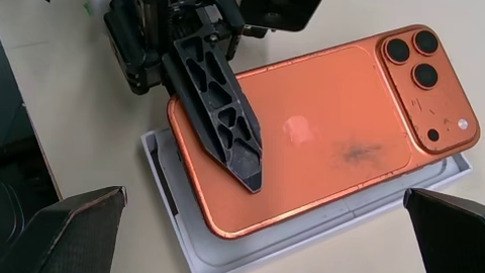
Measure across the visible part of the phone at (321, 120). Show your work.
Actual size ≈ 7.7 cm
Edges: (298, 58), (349, 193)
Size in the image = √((349 - 298)² + (193 - 58)²) = 144 px
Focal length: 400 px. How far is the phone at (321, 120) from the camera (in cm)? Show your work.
Distance = focal length × actual size / size in the image = 400 × 7.7 / 144 = 21.4 cm
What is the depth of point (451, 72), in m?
0.229
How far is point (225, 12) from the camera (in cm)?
17.9
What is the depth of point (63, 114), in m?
0.253
